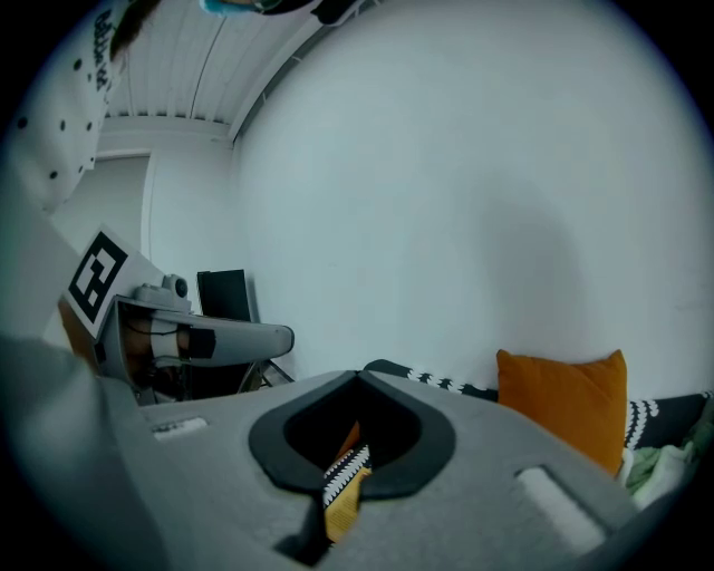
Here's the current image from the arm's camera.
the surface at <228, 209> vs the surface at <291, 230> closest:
the surface at <291, 230>
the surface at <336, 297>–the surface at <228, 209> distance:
73 in
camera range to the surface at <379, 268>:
22 in
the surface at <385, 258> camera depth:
21 in
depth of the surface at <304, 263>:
32 in
